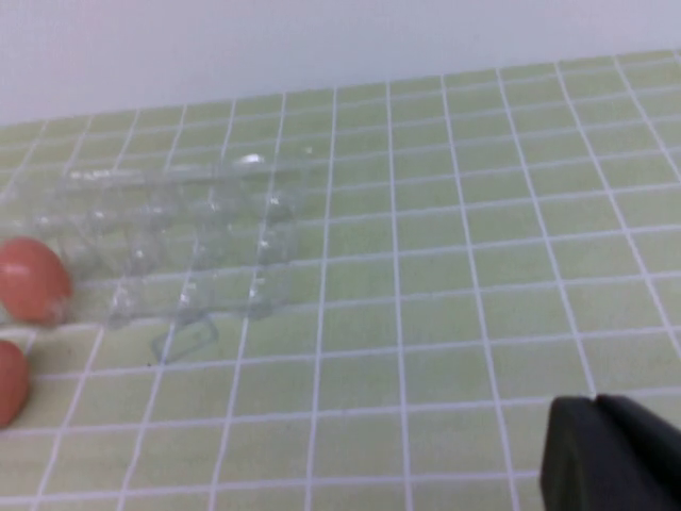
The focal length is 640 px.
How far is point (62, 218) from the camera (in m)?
0.52
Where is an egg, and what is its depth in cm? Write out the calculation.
Location: (36, 287)
Opposite edges: (36, 240), (36, 323)
Size in the image = 323 - 240 = 83 px
Physical size: about 5.3 cm
Distance = focal length * physical size / size in the image = 640 * 5.3 / 83 = 40.9 cm
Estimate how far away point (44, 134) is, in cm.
62.6
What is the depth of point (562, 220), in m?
0.43
